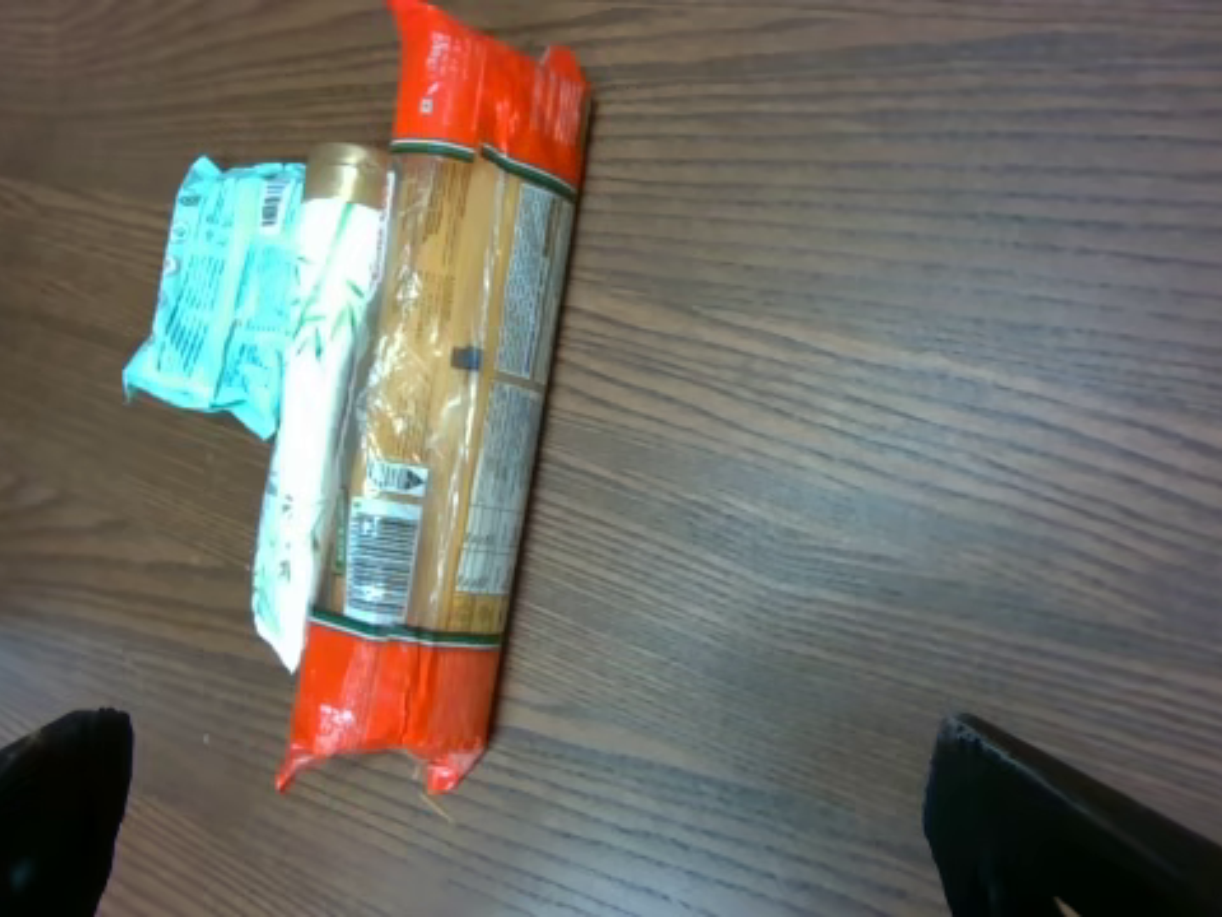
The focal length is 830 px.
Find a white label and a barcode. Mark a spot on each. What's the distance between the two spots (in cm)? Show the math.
White label: at (515, 403), depth ~ 32.4 cm
Barcode: at (385, 520), depth ~ 30.3 cm
Difference across the image ~ 6.5 cm
Depth difference = 32.4 - 30.3 = 2.1 cm
Distance = sqrt(difference across the image**2 + depth difference**2) = sqrt(6.5**2 + 2.1**2) = 6.8 cm
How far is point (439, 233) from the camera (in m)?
0.312
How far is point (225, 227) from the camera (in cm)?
38.8
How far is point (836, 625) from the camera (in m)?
0.293
